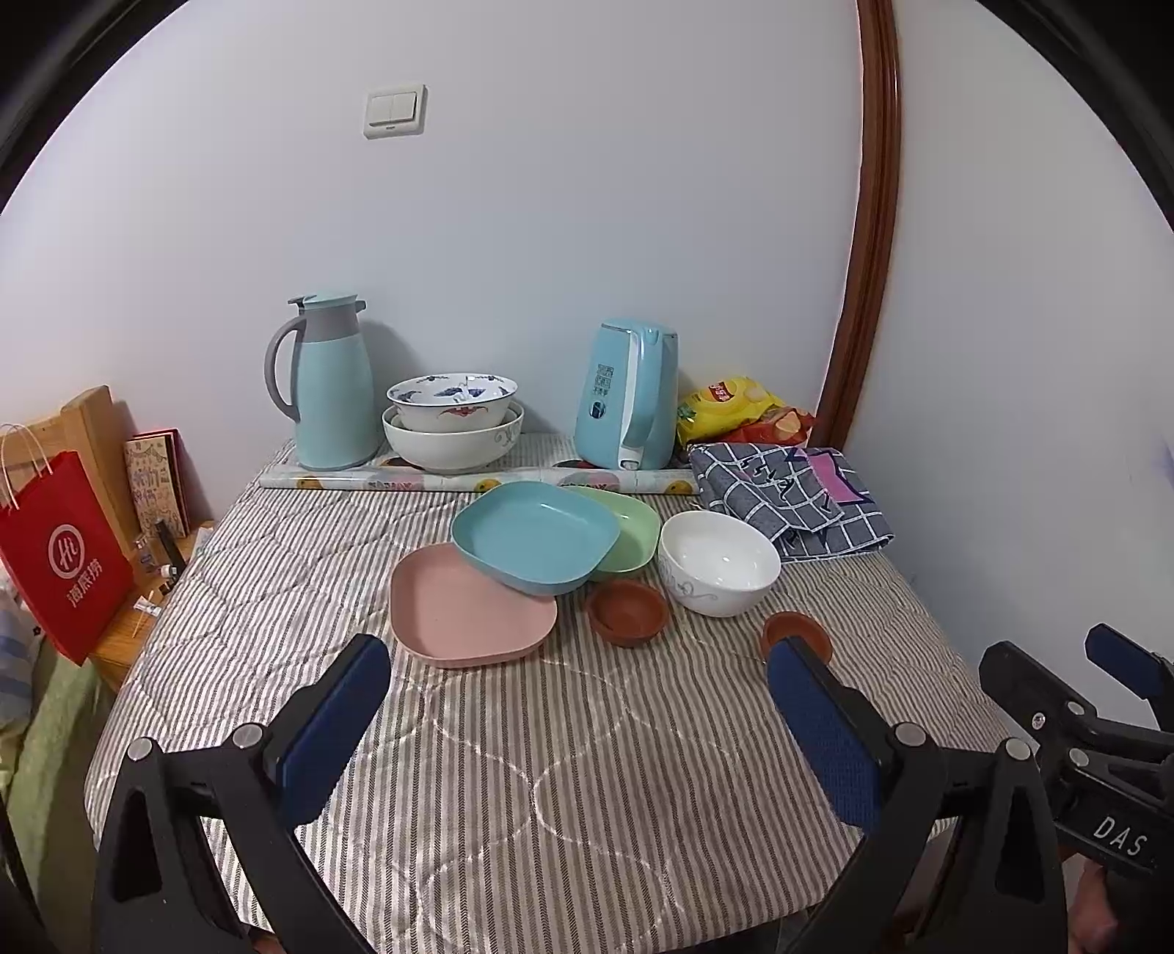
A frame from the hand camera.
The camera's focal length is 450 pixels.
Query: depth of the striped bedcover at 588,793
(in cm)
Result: 26.5 cm
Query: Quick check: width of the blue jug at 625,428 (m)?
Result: 0.128 m
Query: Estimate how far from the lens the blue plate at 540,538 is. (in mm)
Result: 437 mm
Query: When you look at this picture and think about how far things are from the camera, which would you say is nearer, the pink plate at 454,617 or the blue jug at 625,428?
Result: The pink plate
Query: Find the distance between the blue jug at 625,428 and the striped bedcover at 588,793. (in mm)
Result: 437 mm
